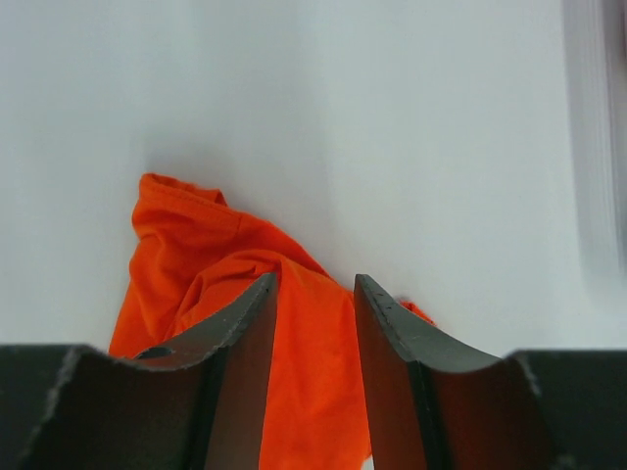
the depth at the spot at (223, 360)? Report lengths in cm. 7.1 centimetres
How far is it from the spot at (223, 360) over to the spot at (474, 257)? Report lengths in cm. 29.4 centimetres
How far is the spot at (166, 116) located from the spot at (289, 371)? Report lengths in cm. 19.5 centimetres
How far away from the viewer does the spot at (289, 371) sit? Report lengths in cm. 23.4 centimetres
